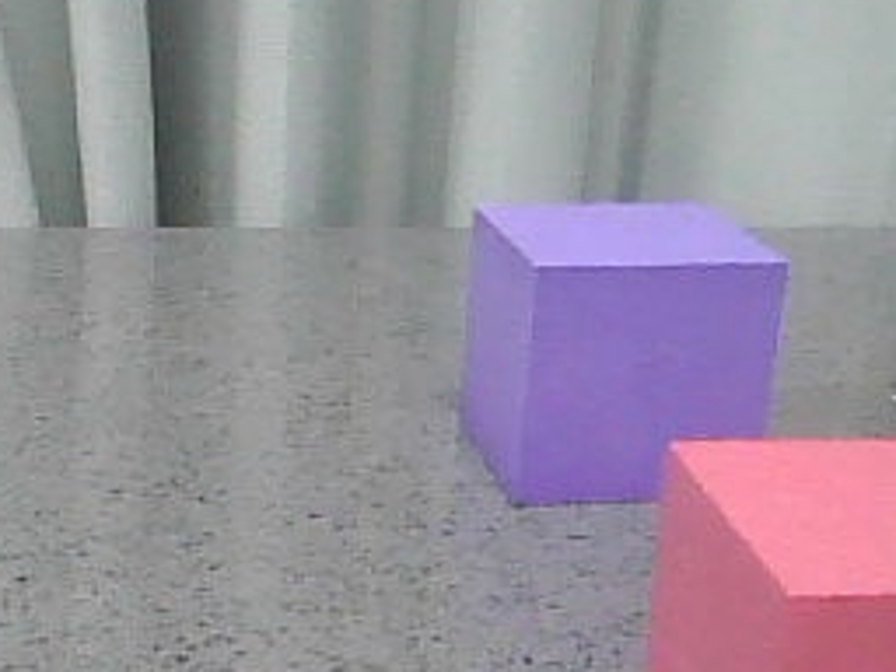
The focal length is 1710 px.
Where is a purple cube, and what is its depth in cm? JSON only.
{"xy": [624, 323], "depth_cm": 39.7}
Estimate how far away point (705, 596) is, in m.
0.27
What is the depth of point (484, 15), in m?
0.66
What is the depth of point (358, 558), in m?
0.38
